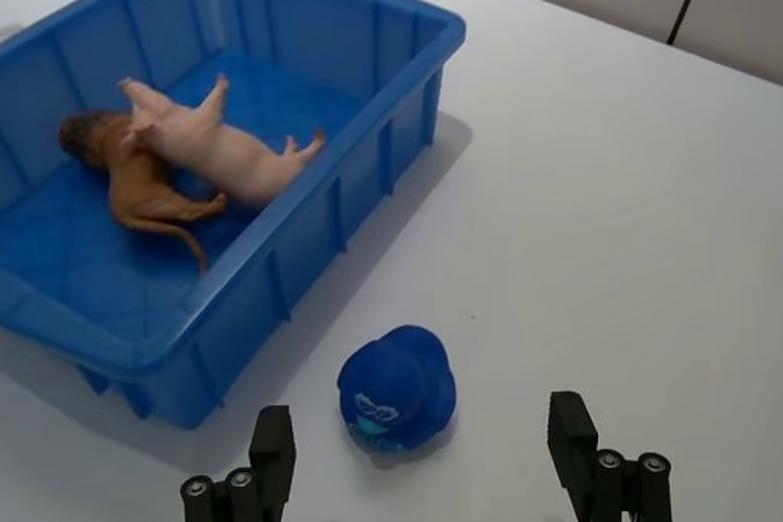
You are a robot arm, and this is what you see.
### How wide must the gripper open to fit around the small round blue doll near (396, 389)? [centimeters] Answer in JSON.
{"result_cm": 4.6}

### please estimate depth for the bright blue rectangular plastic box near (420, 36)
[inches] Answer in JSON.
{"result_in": 12.7}

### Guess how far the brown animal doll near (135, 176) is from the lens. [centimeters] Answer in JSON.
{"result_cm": 28.1}

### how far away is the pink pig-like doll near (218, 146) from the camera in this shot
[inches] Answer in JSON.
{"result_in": 11.0}

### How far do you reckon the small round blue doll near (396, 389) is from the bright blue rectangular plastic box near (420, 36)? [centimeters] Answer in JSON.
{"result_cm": 19.5}

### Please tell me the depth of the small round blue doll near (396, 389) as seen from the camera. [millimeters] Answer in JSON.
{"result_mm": 221}

